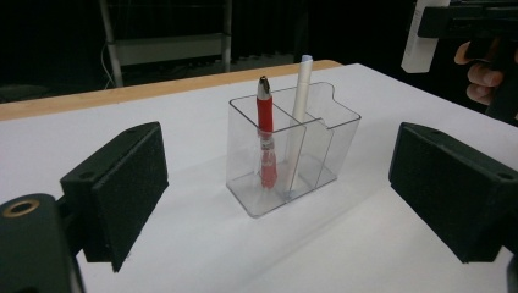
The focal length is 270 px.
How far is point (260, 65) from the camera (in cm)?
263.4
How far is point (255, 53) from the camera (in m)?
2.679
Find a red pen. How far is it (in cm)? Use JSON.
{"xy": [265, 100], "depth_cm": 18.9}
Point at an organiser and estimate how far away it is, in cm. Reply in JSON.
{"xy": [312, 141], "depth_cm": 24.4}
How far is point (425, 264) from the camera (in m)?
0.242
